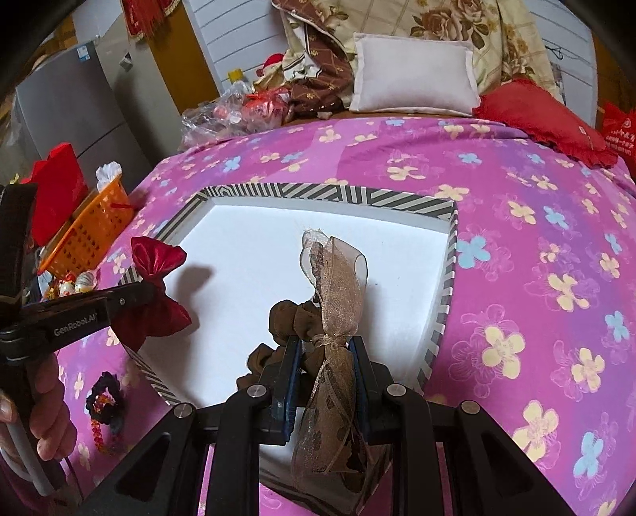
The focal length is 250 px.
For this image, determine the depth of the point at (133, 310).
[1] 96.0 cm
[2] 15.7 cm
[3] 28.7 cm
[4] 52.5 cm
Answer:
[2]
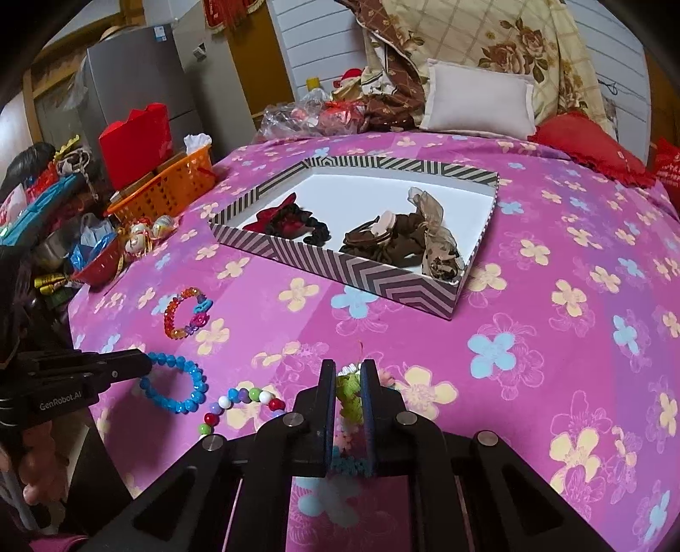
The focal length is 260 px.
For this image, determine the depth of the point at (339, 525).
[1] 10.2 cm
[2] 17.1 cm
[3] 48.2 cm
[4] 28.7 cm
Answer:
[1]
